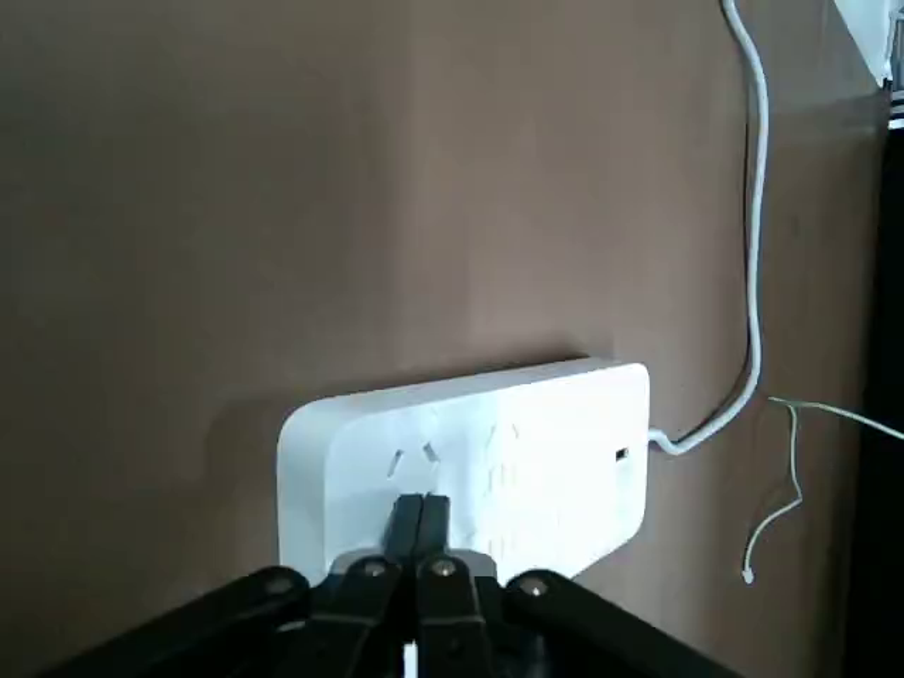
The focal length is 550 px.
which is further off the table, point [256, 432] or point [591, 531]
Point [591, 531]
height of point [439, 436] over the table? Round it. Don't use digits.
Three centimetres
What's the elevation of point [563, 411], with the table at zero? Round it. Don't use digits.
Three centimetres
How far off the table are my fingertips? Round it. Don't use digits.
Four centimetres
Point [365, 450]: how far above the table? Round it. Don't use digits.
Three centimetres
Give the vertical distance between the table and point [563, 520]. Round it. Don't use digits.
Three centimetres
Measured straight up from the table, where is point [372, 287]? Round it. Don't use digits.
Zero centimetres
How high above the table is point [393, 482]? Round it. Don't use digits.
Three centimetres
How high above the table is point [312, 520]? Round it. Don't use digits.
Two centimetres
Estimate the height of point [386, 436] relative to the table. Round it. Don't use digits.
Three centimetres
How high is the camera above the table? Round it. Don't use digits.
Fifteen centimetres
